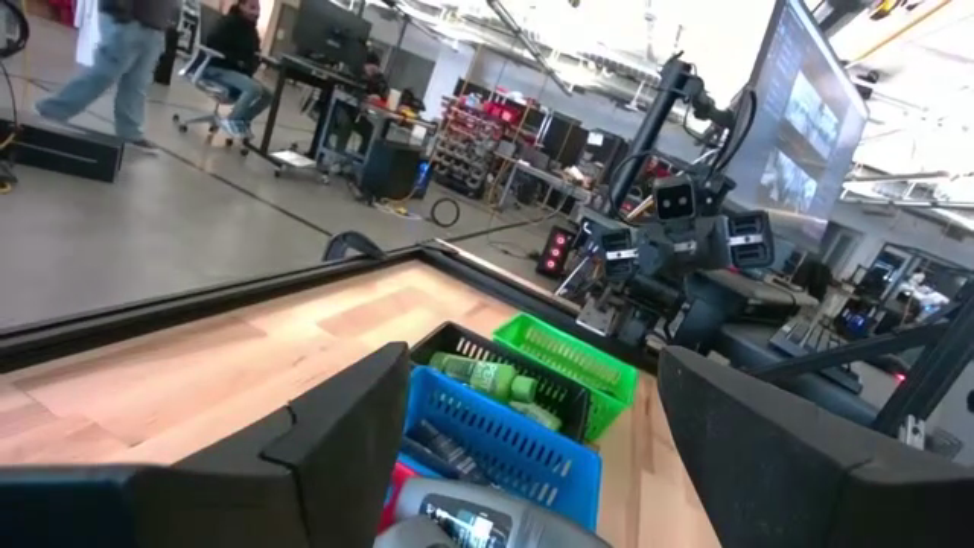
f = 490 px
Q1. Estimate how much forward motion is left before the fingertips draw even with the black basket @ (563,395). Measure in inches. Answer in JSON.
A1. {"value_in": 11.2}

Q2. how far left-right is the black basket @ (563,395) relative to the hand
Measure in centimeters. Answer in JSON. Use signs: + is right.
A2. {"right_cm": 5.4}

